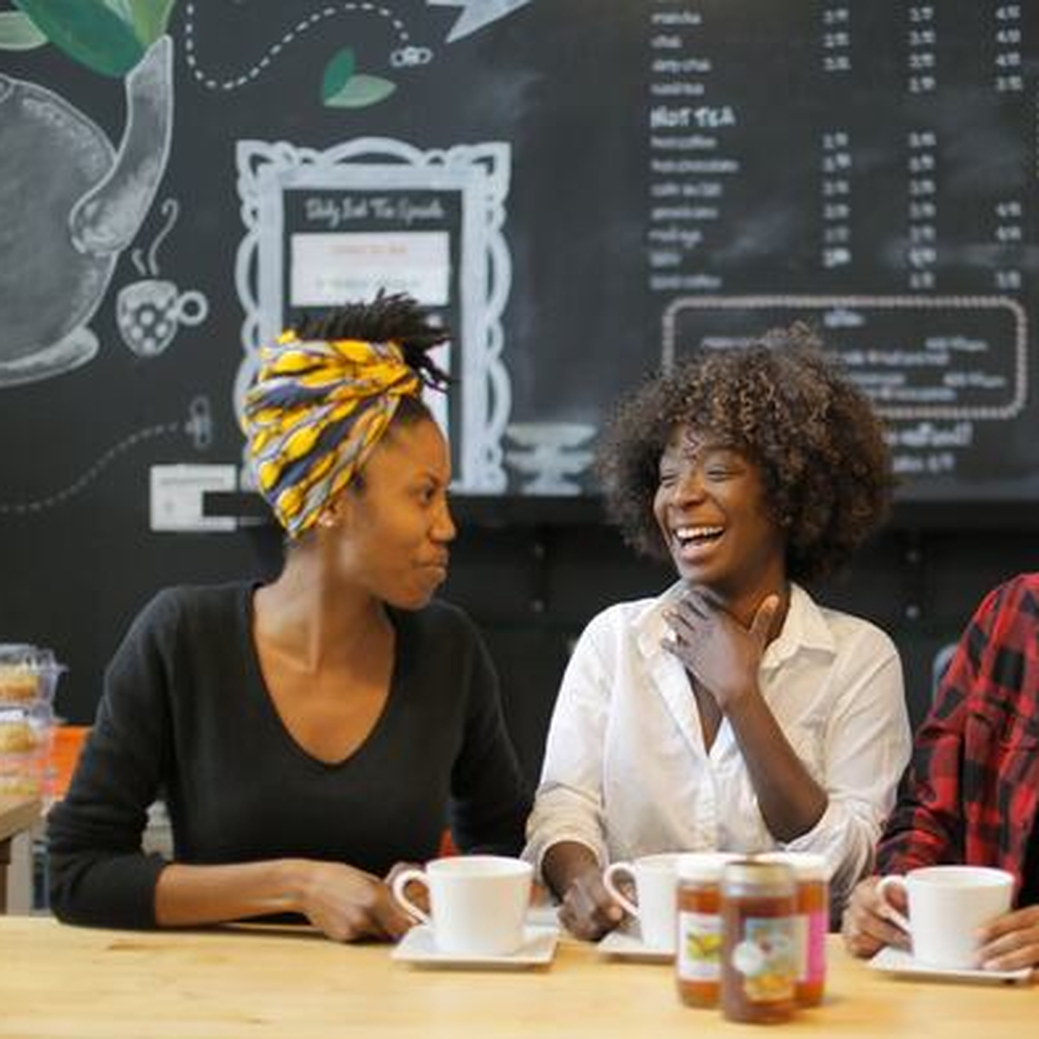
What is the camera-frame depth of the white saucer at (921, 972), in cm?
160.1
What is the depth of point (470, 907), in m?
1.63
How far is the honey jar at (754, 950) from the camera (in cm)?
146.0
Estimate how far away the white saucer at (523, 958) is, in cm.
162.8
